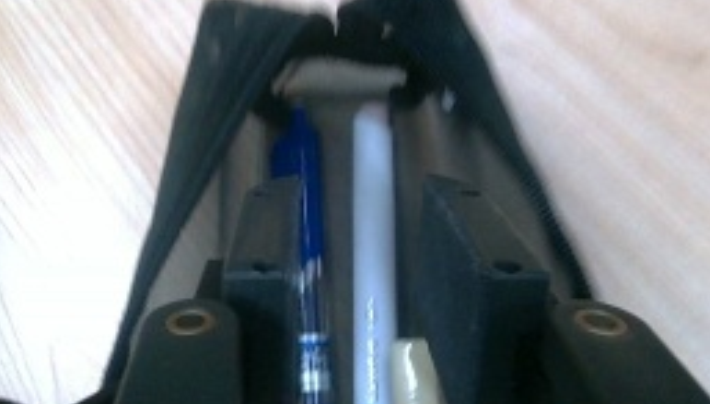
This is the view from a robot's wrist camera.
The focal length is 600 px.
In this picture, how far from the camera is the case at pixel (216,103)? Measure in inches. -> approx. 5.2 in
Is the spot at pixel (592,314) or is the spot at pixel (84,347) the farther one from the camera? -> the spot at pixel (84,347)
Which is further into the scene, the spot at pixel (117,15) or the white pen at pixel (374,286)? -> the spot at pixel (117,15)
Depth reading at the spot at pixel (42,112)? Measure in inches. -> approx. 8.1 in
